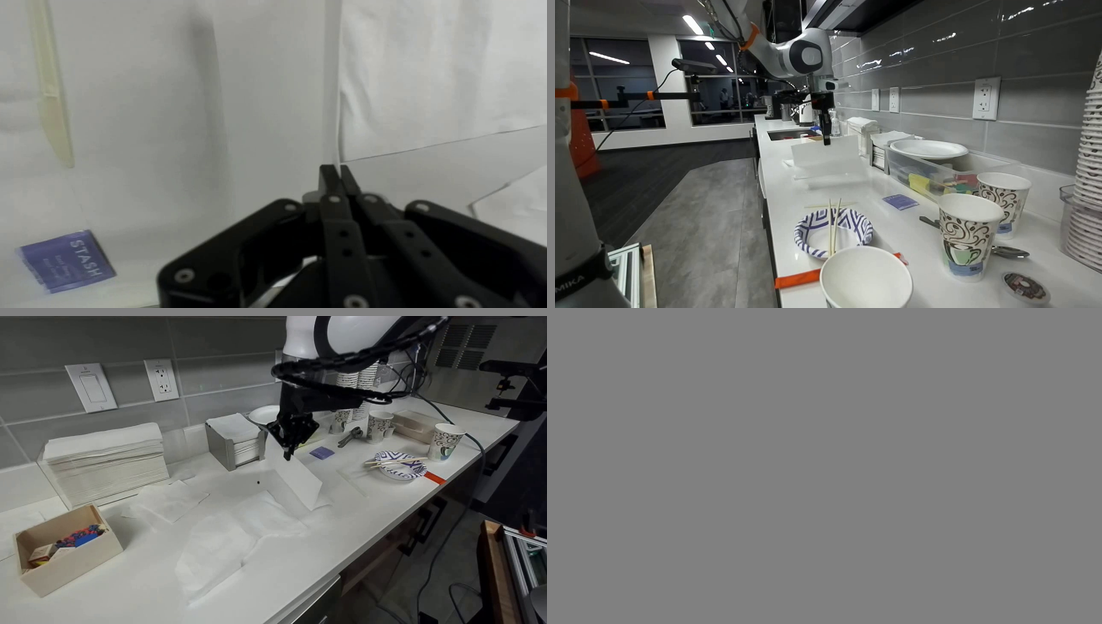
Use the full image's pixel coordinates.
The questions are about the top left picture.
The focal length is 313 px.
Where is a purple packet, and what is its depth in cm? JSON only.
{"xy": [66, 261], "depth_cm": 33.6}
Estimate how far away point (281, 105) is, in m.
0.280
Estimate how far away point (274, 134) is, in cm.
29.2
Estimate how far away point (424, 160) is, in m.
0.315
